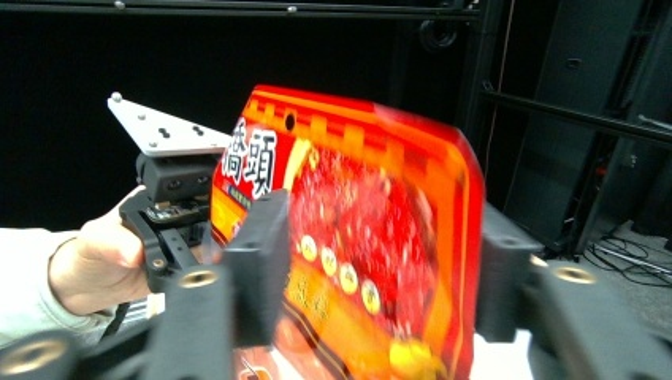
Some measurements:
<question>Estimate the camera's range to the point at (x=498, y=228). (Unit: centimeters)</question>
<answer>7.9 centimeters</answer>
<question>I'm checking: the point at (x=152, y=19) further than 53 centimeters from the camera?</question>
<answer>yes</answer>
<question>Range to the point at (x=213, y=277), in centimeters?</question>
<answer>6.4 centimeters</answer>
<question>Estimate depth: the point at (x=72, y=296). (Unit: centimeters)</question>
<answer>26.0 centimeters</answer>
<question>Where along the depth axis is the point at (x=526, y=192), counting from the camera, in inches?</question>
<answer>63.9 inches</answer>
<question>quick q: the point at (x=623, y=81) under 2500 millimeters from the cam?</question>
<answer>yes</answer>
